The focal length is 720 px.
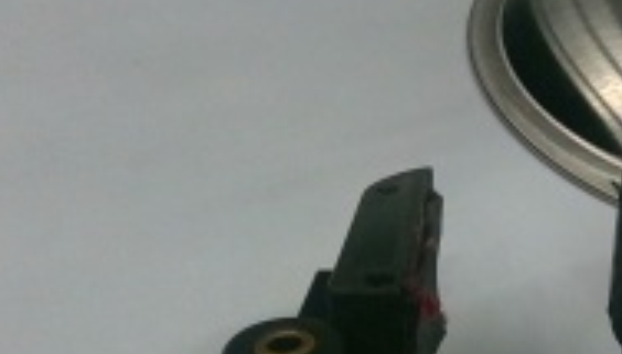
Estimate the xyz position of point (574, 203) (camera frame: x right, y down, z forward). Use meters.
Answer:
(0.057, 0.006, 0.150)

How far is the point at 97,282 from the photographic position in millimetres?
155

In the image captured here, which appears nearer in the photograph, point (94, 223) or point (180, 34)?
point (94, 223)

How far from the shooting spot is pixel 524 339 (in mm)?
129

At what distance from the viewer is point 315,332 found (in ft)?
0.24

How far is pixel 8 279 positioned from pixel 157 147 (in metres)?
0.04

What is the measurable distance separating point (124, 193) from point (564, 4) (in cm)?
12.4

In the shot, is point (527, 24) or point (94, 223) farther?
point (527, 24)

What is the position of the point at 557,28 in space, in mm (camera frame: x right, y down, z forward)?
(66, -40, 187)

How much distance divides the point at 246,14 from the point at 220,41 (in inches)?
0.53

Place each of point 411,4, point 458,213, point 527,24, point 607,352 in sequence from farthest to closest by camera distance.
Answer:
1. point 411,4
2. point 527,24
3. point 458,213
4. point 607,352

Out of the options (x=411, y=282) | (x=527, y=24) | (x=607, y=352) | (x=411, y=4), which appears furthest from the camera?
(x=411, y=4)

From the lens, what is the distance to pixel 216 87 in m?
0.19

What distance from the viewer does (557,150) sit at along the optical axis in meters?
0.16

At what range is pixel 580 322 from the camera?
130 millimetres

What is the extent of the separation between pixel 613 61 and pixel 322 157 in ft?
0.26

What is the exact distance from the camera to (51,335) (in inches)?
5.80

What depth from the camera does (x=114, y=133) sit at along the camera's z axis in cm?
18.7

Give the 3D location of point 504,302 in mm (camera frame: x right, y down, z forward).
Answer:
(38, 25, 136)

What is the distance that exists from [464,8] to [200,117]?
0.08m

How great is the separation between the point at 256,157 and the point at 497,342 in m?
0.07

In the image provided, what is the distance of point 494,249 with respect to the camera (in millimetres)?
145

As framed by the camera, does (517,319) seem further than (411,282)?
Yes
